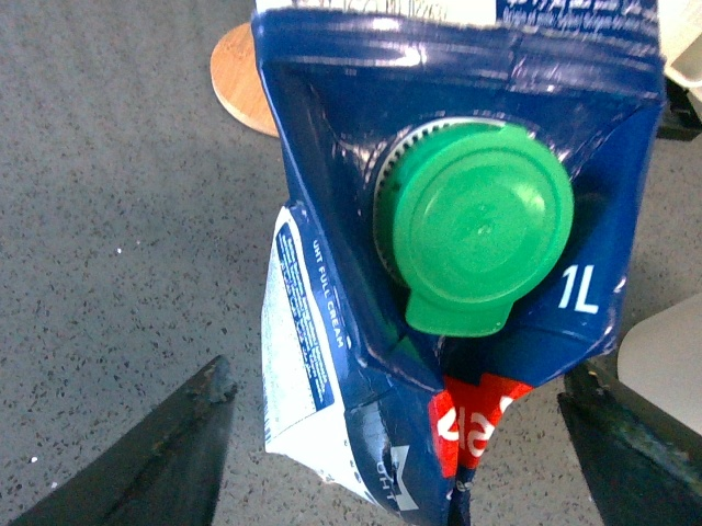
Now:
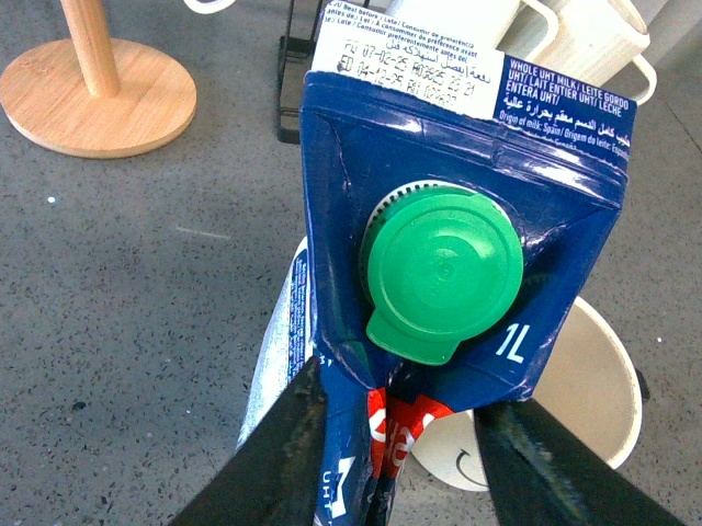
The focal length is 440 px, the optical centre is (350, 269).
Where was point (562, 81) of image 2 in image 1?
out of view
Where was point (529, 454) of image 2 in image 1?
on the gripper
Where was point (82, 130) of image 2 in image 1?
hidden
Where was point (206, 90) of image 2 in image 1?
hidden
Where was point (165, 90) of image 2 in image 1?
hidden
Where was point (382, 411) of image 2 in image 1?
moved
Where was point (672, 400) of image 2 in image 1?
out of view
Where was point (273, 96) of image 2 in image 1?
hidden
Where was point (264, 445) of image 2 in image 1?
on the gripper
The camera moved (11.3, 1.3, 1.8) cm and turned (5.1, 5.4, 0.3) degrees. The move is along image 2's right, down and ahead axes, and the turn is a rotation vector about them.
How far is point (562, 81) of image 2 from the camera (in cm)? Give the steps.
Match in image 1: out of view, so can't triangulate
Depth ≈ 8.6 cm
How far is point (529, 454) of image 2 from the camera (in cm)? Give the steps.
Match in image 1: it moves with the camera, so can't triangulate
Depth ≈ 7.1 cm
